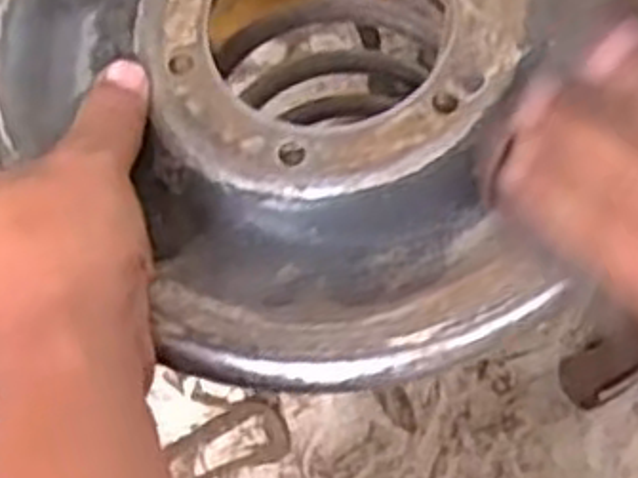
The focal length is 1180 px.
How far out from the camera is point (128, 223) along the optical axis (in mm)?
380

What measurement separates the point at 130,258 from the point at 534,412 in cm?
37.5

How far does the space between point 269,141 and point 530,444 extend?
1.101ft

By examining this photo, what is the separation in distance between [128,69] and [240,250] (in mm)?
78

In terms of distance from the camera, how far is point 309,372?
377 millimetres

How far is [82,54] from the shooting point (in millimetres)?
454

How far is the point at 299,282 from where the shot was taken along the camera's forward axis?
1.344ft

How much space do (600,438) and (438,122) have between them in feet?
1.088

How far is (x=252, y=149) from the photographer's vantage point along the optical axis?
0.416 meters

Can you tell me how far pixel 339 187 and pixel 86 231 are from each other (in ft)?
0.298

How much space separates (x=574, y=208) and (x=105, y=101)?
164mm

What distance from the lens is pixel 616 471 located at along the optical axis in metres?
0.673

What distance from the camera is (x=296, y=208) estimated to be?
1.355 feet

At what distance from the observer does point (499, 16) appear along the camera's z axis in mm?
420

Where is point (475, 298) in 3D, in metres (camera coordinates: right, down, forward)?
(0.050, 0.019, 0.378)

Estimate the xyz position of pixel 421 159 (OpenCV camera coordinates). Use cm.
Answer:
(3.5, -2.8, 40.6)

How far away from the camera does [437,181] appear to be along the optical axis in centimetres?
41.4

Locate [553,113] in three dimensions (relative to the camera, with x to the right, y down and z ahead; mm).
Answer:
(76, -41, 380)
